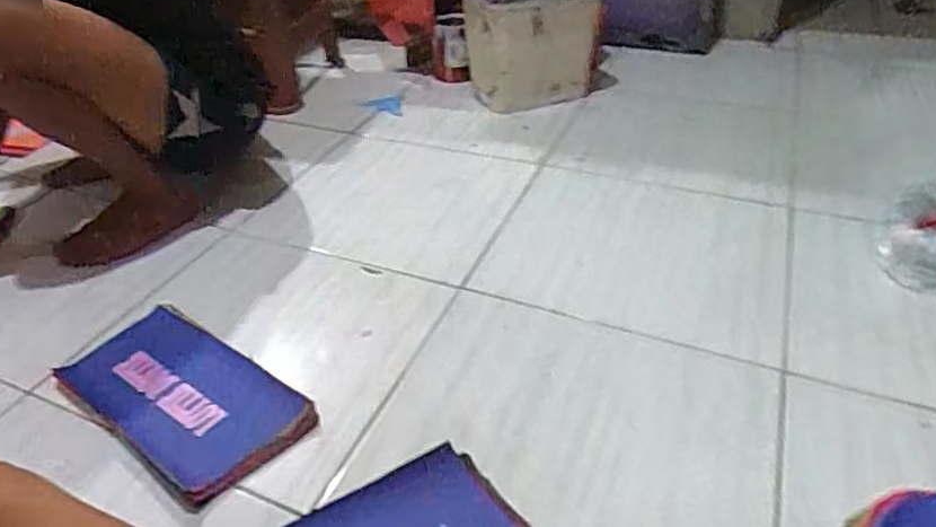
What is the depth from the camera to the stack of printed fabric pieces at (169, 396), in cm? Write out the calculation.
Edges: (116, 333), (260, 468)
True span across the view ~ 23.0 cm
Span in pixels = sqrt((260 - 116)**2 + (468 - 333)**2) = 197 px
Focal length ~ 740 px
Depth = focal length * true span / span in pixels = 740 * 23.0 / 197 = 86.4 cm
